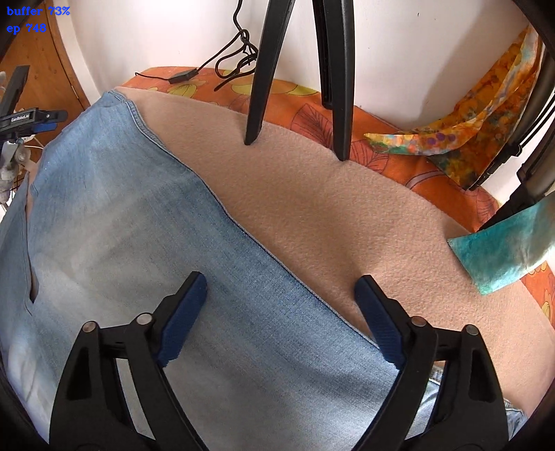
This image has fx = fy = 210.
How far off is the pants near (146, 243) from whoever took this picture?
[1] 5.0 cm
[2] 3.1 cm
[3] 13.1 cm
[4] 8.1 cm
3
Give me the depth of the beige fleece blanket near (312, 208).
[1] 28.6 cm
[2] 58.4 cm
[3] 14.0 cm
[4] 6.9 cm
3
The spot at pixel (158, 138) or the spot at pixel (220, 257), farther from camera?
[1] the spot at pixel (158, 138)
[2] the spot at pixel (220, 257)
1
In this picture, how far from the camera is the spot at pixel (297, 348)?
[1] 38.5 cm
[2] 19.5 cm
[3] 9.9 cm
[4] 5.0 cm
3
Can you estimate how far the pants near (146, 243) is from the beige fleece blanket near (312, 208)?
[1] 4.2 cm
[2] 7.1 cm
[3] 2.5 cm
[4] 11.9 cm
4
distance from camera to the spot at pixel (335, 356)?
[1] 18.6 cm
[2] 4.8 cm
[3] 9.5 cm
3
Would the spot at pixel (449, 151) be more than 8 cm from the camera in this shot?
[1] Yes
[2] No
1
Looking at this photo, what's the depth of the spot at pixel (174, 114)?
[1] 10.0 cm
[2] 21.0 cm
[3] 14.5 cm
2
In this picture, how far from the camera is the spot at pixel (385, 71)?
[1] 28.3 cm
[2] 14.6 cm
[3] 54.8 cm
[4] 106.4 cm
2
